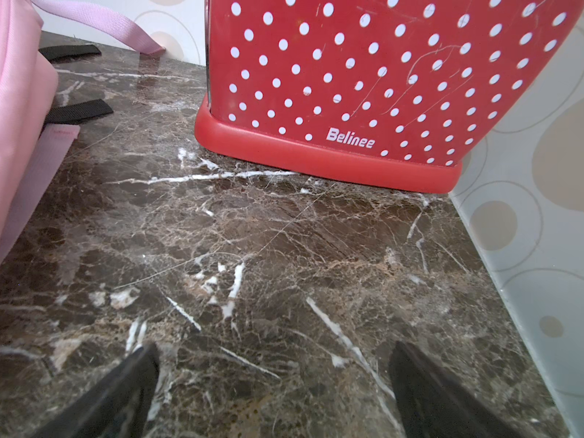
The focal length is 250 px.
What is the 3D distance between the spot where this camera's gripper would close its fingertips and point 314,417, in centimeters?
7.8

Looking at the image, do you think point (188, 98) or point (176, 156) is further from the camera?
point (188, 98)

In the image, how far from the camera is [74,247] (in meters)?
0.16

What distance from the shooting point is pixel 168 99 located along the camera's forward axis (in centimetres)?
27.8

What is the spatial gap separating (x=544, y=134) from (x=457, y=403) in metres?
0.34

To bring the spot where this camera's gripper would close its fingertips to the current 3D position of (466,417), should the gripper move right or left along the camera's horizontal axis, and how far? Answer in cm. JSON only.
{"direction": "right", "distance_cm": 4.9}

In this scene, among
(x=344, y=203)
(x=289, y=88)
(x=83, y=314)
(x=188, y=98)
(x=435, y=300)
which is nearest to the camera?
(x=83, y=314)

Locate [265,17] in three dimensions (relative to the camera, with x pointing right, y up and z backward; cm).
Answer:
(-1.8, 12.1, -15.6)

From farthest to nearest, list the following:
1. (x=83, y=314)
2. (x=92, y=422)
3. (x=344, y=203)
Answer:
(x=344, y=203)
(x=83, y=314)
(x=92, y=422)

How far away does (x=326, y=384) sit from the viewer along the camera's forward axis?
156 millimetres

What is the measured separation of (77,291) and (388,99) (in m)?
0.25

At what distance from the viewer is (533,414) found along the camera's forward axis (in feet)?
0.59

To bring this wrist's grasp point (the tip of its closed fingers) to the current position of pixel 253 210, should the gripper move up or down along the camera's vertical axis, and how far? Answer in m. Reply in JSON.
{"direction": "up", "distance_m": 0.057}

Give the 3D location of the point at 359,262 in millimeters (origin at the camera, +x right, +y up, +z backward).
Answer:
(57, -35, -216)

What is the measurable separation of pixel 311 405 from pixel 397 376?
0.08m

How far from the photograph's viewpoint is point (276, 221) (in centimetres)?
21.8

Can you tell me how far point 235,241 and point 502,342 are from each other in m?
0.22

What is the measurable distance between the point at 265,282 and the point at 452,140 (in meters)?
0.20

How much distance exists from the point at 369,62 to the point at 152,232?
0.645 feet

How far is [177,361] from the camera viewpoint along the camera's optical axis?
0.464 feet

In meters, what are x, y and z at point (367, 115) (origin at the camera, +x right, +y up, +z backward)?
(0.061, 0.079, -0.205)

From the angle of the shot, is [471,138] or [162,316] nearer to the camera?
[162,316]

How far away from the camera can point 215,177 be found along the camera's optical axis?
22.9 cm

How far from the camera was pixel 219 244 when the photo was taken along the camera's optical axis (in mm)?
191

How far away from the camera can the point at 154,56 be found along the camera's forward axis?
0.33m

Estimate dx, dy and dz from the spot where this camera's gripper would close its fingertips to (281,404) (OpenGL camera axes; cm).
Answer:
(0.0, -5.1, -4.9)

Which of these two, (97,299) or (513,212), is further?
(513,212)
